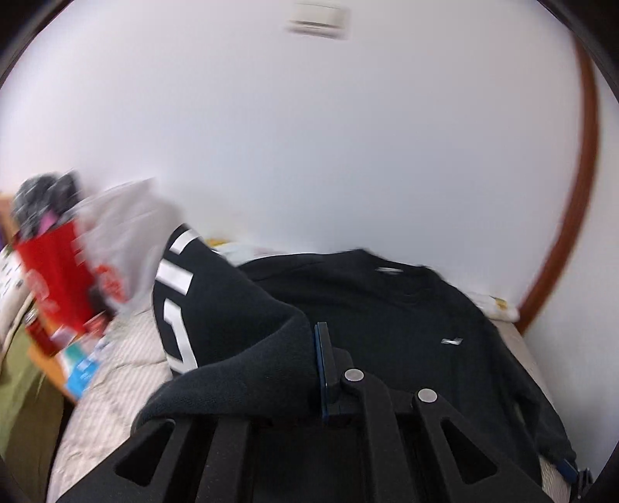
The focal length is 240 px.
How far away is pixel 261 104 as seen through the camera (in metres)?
0.37

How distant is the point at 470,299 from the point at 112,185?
0.96m

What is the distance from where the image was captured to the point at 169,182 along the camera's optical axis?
0.44m

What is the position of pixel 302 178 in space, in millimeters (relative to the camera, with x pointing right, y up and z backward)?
(-9, 177, -439)

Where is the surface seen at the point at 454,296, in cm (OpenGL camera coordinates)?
(34.7, -6.3, -48.4)

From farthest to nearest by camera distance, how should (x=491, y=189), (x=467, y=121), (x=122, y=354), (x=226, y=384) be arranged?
1. (x=491, y=189)
2. (x=467, y=121)
3. (x=122, y=354)
4. (x=226, y=384)

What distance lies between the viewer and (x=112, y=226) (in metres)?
0.35

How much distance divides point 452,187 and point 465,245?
0.493 feet

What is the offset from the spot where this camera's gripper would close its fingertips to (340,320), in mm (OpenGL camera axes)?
(56, -47, -256)

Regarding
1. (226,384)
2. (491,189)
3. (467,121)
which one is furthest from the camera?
(491,189)

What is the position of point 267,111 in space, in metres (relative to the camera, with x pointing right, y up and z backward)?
(-0.074, 0.300, -0.375)

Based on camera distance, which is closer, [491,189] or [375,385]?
[375,385]

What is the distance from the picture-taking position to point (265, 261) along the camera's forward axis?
0.44 m

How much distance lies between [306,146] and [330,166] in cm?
6.1

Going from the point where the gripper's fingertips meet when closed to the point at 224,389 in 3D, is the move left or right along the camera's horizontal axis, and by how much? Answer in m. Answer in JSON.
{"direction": "left", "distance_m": 0.028}

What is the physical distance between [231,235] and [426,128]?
18.47 inches

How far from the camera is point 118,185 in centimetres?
43.5

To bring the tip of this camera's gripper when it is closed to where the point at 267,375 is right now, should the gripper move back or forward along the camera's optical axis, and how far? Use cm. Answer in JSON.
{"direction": "back", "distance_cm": 4.9}

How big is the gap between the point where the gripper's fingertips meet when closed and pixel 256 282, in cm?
28.7

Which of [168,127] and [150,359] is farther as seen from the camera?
[168,127]

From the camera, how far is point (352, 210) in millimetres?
465

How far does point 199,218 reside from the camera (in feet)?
1.58

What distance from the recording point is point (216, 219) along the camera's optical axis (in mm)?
482

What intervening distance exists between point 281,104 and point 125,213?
1.197ft

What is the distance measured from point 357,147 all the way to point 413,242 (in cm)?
23.6

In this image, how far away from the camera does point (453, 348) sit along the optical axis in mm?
373

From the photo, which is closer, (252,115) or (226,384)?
(226,384)
